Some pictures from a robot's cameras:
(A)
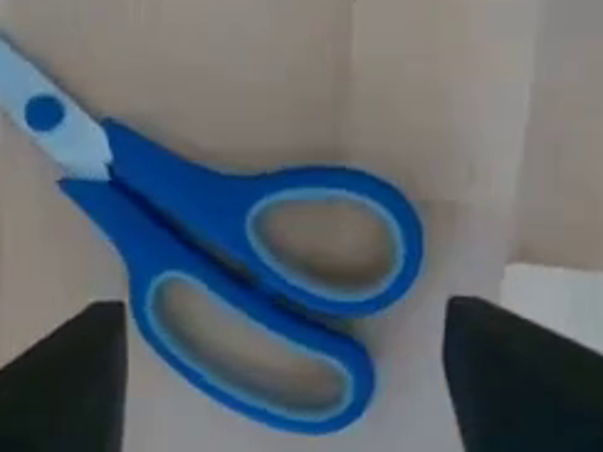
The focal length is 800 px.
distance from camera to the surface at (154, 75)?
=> The camera's distance to the surface at (154, 75) comes out to 0.218 m.
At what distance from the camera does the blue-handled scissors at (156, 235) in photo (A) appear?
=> The z-distance from the camera to the blue-handled scissors at (156, 235) in photo (A) is 0.221 m.
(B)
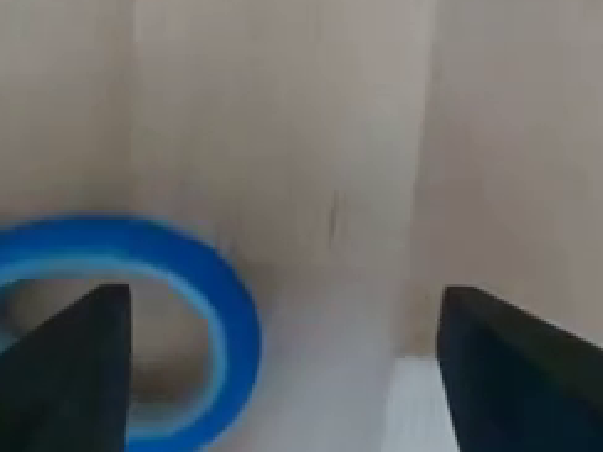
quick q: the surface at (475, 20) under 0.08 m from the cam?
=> no
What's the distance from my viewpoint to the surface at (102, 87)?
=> In this image, the depth of the surface at (102, 87) is roughly 0.128 m.
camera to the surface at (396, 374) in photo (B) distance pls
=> From the lens, the surface at (396, 374) in photo (B) is about 0.141 m away.
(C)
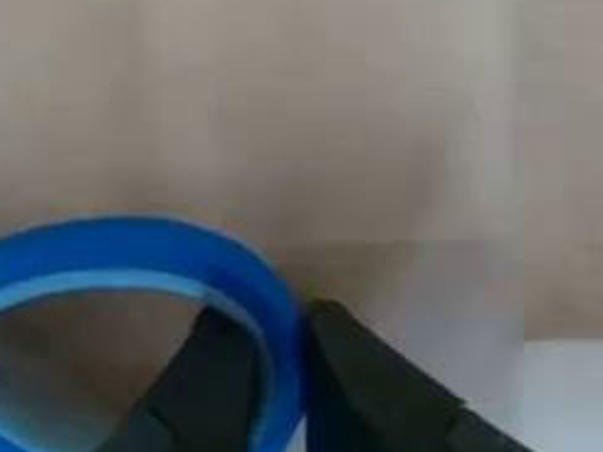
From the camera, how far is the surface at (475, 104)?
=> The depth of the surface at (475, 104) is 0.112 m.
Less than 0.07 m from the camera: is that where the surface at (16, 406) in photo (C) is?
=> no
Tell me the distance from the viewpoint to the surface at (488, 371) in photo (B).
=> From the lens, the surface at (488, 371) in photo (B) is about 0.095 m away.
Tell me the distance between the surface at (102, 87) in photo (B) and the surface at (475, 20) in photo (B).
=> The surface at (102, 87) in photo (B) and the surface at (475, 20) in photo (B) sit about 0.060 m from each other.
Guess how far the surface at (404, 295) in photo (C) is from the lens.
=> The distance from the camera to the surface at (404, 295) in photo (C) is 0.119 m.
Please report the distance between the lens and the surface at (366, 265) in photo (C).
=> The camera is separated from the surface at (366, 265) in photo (C) by 0.118 m.
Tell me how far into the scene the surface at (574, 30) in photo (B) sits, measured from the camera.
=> The range from the camera to the surface at (574, 30) in photo (B) is 0.130 m.
